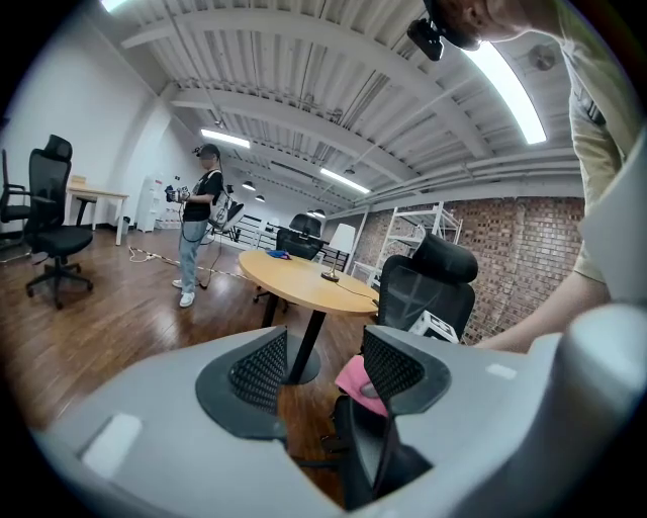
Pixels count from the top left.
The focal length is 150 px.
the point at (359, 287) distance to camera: 102 centimetres
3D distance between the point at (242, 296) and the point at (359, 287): 144 centimetres
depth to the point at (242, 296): 168 centimetres
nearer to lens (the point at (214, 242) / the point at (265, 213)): The point at (214, 242)
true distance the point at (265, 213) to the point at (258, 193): 79 centimetres
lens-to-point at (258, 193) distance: 507 centimetres
